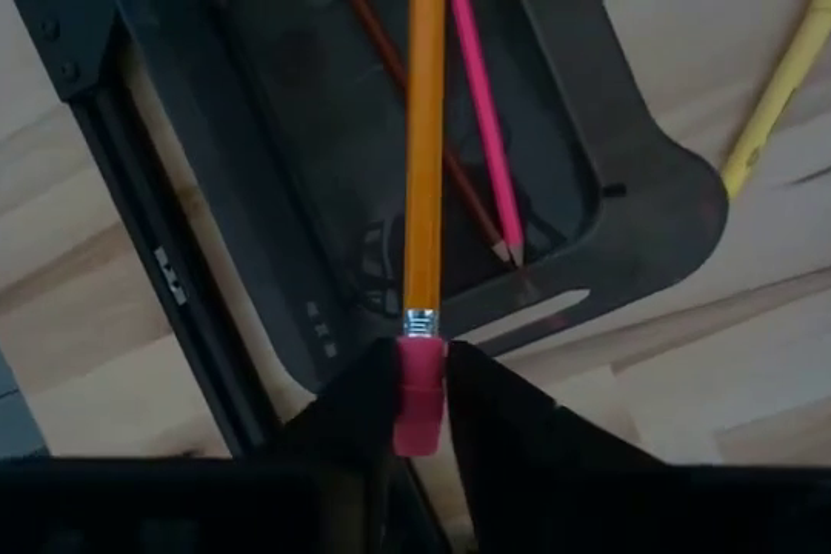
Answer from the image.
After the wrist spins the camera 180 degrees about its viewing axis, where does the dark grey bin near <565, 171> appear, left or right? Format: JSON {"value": "left"}
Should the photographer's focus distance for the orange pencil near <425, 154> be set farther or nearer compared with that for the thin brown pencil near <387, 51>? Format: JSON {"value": "nearer"}
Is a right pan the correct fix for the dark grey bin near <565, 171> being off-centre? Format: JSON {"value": "yes"}
